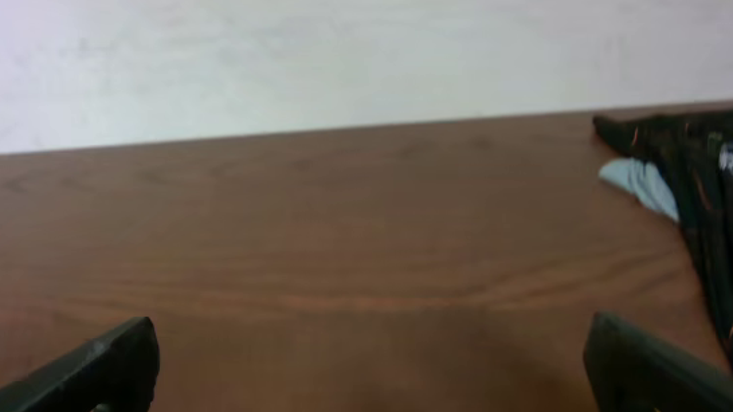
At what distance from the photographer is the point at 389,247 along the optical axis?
1.253 feet

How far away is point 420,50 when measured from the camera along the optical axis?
533mm

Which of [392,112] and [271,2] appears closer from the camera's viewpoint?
[271,2]

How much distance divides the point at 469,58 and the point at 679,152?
0.823 ft

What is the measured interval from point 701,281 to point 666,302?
3.9 centimetres

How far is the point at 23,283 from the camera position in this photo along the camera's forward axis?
391 millimetres

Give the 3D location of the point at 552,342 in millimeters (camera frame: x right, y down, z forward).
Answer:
(121, 89, 285)

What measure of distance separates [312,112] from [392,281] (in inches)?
12.53

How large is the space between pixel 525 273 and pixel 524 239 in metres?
0.043

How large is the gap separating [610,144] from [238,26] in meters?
0.462

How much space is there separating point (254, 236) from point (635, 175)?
36.3 cm

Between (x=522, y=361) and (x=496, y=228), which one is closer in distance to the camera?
(x=522, y=361)

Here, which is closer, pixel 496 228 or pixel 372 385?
pixel 372 385

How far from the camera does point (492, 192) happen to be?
0.437m

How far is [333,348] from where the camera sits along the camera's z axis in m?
0.300

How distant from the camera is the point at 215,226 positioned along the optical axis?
0.435 meters

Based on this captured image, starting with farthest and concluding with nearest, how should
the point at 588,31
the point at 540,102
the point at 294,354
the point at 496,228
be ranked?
the point at 540,102
the point at 588,31
the point at 496,228
the point at 294,354

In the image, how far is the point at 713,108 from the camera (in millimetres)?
533

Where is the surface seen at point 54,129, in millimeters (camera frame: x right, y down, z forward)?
(-456, -112, 628)

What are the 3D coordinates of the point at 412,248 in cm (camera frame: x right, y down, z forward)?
(4.0, 3.7, 37.7)

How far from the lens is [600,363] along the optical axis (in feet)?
0.299

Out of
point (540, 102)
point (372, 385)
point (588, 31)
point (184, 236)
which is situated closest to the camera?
point (372, 385)

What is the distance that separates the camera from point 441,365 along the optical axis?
27.9cm
